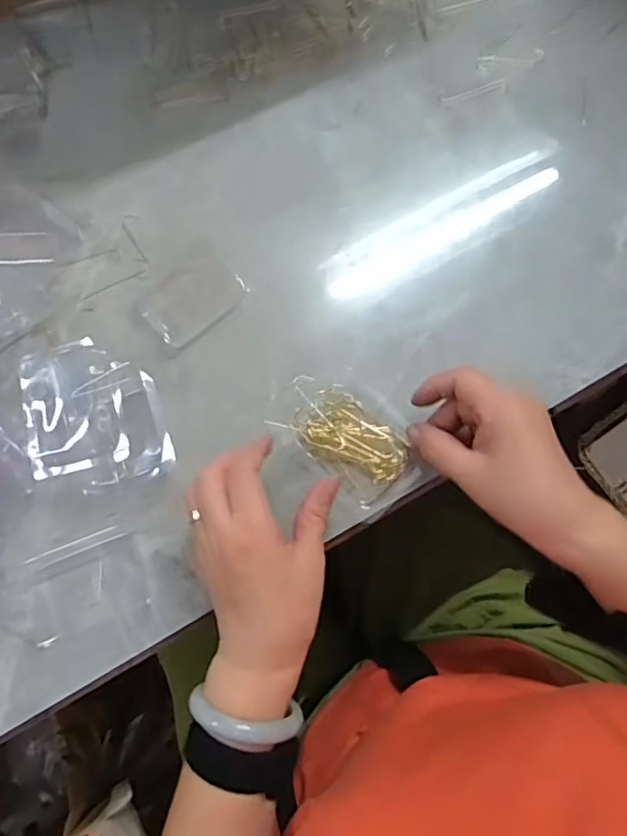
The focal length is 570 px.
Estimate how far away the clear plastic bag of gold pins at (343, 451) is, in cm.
40.7
